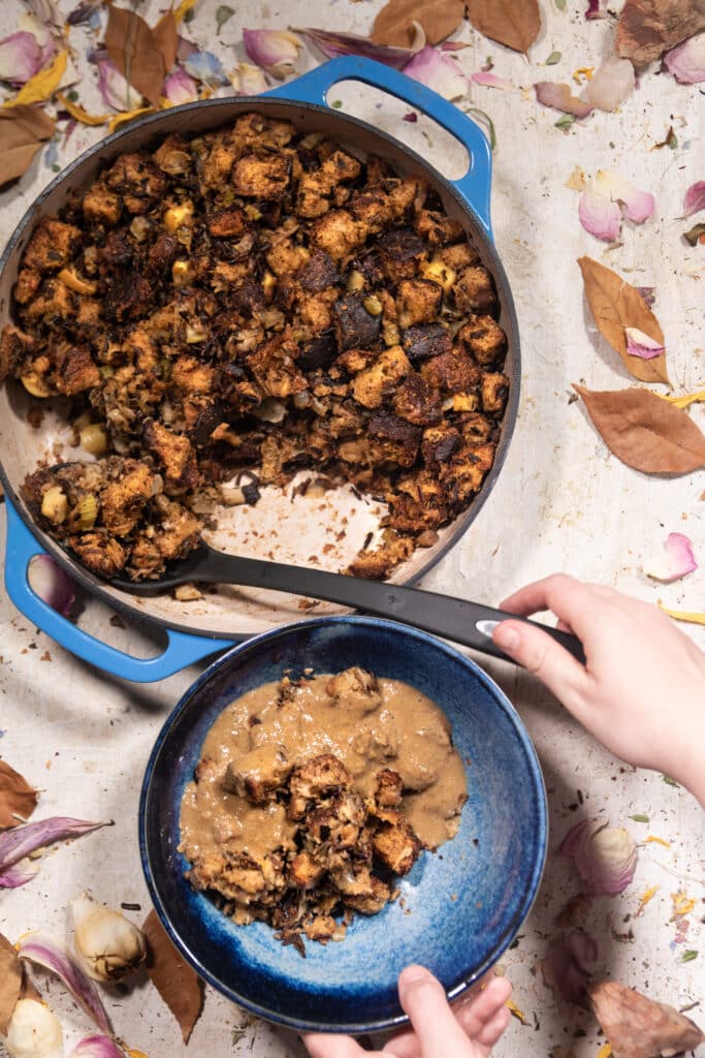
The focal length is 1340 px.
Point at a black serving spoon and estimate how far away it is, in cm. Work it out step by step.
Pixel: (347, 593)
Opposite edges: (110, 581), (579, 641)
Apparent size = sqrt((579 - 110)^2 + (641 - 581)^2) = 473 px
Physical size: about 26.2 cm
Distance = focal length * physical size / apparent size = 1340 * 26.2 / 473 = 74.2 cm
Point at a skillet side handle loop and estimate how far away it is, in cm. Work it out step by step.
Pixel: (415, 99)
Opposite edges: (320, 66), (489, 169)
Apparent size = sqrt((489 - 320)^2 + (169 - 66)^2) = 198 px
Physical size: about 11.2 cm
Distance = focal length * physical size / apparent size = 1340 * 11.2 / 198 = 75.8 cm
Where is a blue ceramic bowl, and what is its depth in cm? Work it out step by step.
Pixel: (435, 890)
Opposite edges: (245, 1004), (479, 671)
Apparent size = sqrt((479 - 245)^2 + (1004 - 671)^2) = 407 px
Physical size: about 22.7 cm
Distance = focal length * physical size / apparent size = 1340 * 22.7 / 407 = 74.7 cm
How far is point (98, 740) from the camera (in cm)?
81.0
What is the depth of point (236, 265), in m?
0.77
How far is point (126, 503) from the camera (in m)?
0.75
